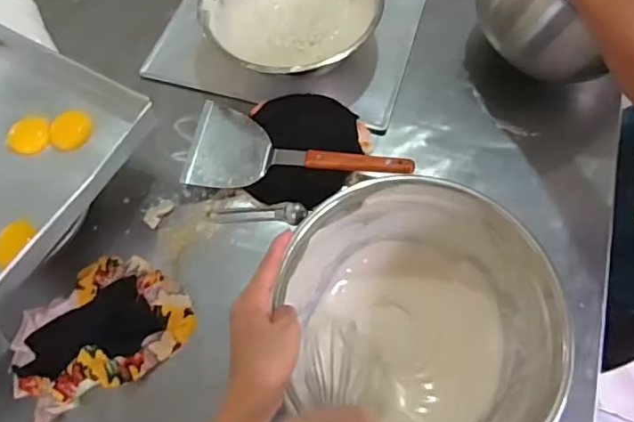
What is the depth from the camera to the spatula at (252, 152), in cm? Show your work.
Edges: (201, 110), (413, 173)
Real size across the line of sight ~ 26.8 cm
Size in pixels = sqrt((413 - 201)**2 + (173 - 110)**2) = 221 px
Focal length ~ 550 px
Depth = focal length * real size / size in pixels = 550 * 26.8 / 221 = 66.7 cm
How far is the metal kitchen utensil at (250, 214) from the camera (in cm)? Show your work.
Edges: (206, 214), (307, 215)
Real size across the line of sight ~ 11.8 cm
Size in pixels = sqrt((307 - 206)**2 + (215 - 214)**2) = 101 px
Depth = focal length * real size / size in pixels = 550 * 11.8 / 101 = 64.3 cm
